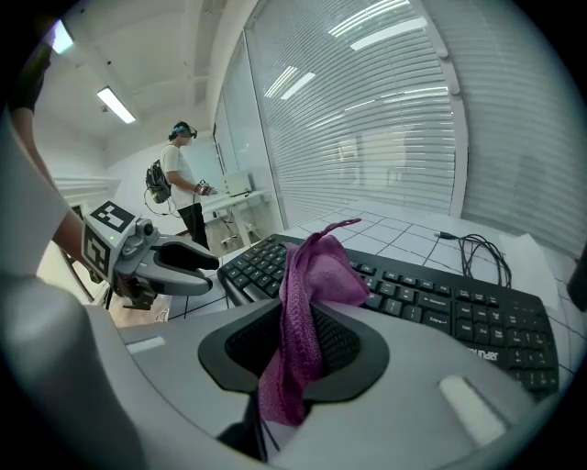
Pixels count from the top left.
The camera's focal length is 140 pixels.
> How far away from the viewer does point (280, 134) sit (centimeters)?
approximately 80.3 centimeters
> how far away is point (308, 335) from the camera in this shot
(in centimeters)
approximately 8.2 centimeters
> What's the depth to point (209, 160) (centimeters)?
approximately 324.2 centimeters
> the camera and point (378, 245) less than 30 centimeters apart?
yes
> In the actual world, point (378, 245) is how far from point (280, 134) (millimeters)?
approximately 920 millimeters
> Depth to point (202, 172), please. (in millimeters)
approximately 3231 millimeters
